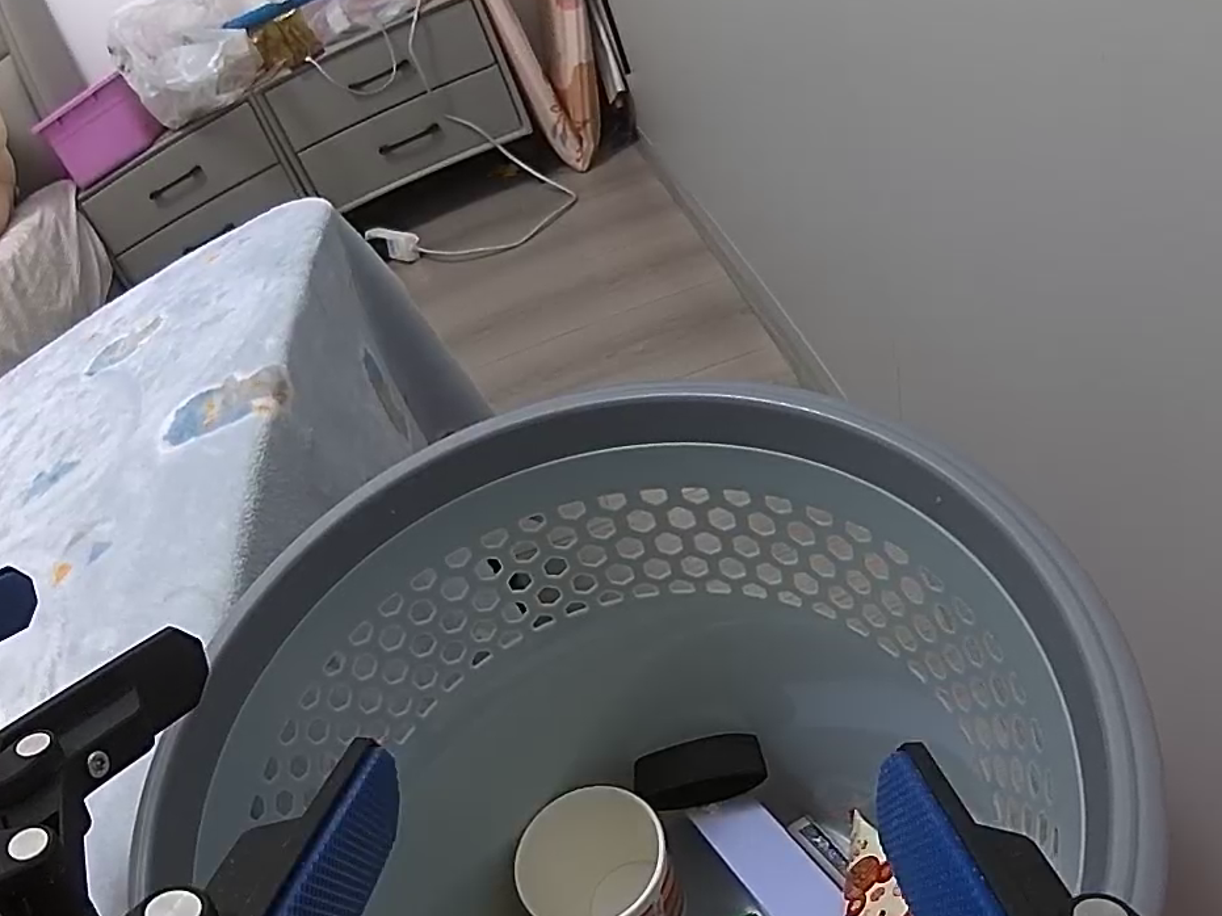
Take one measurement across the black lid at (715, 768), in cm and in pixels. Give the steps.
Physical span ≈ 6.4 cm
Edge pixels: (633, 790), (763, 756)
Apparent span = sqrt((763 - 633)^2 + (790 - 756)^2) = 134 px
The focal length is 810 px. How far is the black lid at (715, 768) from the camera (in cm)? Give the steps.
Distance = focal length * physical span / apparent span = 810 * 6.4 / 134 = 38.7 cm
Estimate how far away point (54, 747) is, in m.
0.105
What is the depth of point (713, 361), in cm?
103.2
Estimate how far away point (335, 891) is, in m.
0.090
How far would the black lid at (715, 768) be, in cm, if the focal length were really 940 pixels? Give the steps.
Distance = focal length * physical span / apparent span = 940 * 6.4 / 134 = 44.9 cm
